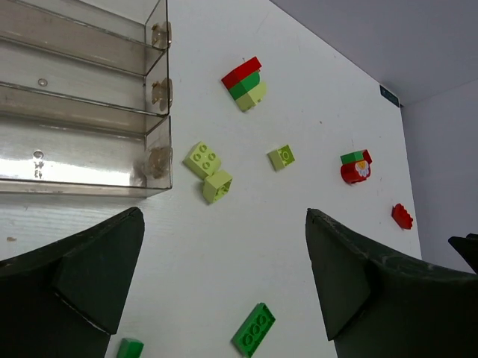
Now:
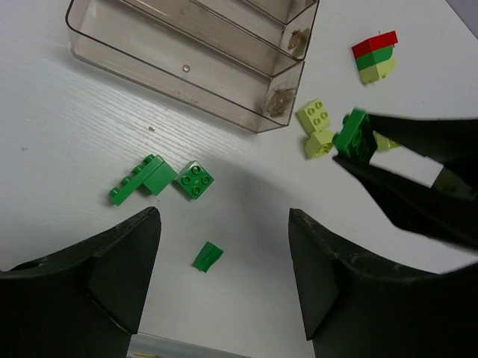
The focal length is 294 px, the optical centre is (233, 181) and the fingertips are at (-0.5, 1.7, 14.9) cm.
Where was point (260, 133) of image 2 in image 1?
[149, 197]
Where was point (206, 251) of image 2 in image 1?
[125, 349]
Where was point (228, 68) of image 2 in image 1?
[91, 139]
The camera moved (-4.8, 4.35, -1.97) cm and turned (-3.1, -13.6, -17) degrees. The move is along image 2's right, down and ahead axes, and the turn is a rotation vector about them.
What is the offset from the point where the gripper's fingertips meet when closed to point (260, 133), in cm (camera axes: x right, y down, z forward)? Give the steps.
Same point in image 1: (149, 197)
Lens distortion: small
With the camera's turn undone = (149, 197) rotated by (3.1, 13.6, 17) degrees = (221, 167)
Shift in x = 221 − 260 = -39 px
Pixels from centre = 221 − 233 = -12 px
Depth = (focal length × move right − pixels from centre × move ahead) ÷ shift = (294 × (-4.8) − (-12) × (-1.97)) ÷ (-39) = (-1411.2 − 23.64) ÷ (-39) = -1434.84 ÷ (-39) = 36.8 cm
Right of the camera = (x − centre x) × depth ÷ focal length = (260 − 233) × 36.8 ÷ 294 = 3.4 cm
Down from the camera = (y − centre y) × depth ÷ focal length = (133 − 181) × 36.8 ÷ 294 = -6.0 cm
From the fingertips = (right, down, depth) − fingertips = (3.4, -6.0, 36.8) − (-0.5, 1.7, 14.9) = (3.9, -7.7, 21.9) cm
Is that point where the fingertips would close? no
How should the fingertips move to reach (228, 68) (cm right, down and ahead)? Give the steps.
Same point in image 1: (91, 139)
Lens distortion: small
With the camera's turn undone = (91, 139) rotated by (3.1, 13.6, 17) degrees = (187, 99)
Shift in x = 187 − 228 = -41 px
Pixels from centre = 187 − 233 = -46 px
Depth = (focal length × move right − pixels from centre × move ahead) ÷ shift = (294 × (-4.8) − (-46) × (-1.97)) ÷ (-41) = (-1411.2 − 90.62) ÷ (-41) = -1501.82 ÷ (-41) = 36.6 cm
Right of the camera ≈ -0.7 cm
Down from the camera ≈ -14.2 cm
From the fingertips = (right, down, depth) − fingertips = (-0.7, -14.2, 36.6) − (-0.5, 1.7, 14.9) = (-0.2, -15.9, 21.7) cm
Is that point where the fingertips would close? no
